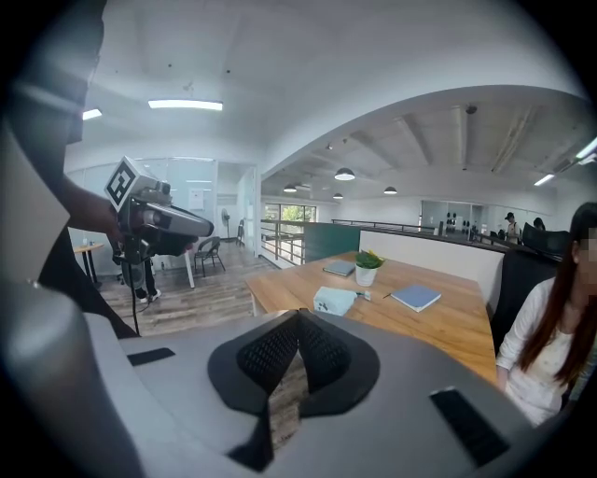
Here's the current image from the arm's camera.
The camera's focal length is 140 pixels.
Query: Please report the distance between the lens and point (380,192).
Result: Approx. 4.859 m.
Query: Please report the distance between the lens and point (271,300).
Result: Approx. 0.524 m.
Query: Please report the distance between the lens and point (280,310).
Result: Approx. 0.463 m.
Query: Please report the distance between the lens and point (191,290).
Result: Approx. 1.735 m.
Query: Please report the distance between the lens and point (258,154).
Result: Approx. 3.043 m.
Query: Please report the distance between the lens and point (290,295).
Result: Approx. 0.564 m.
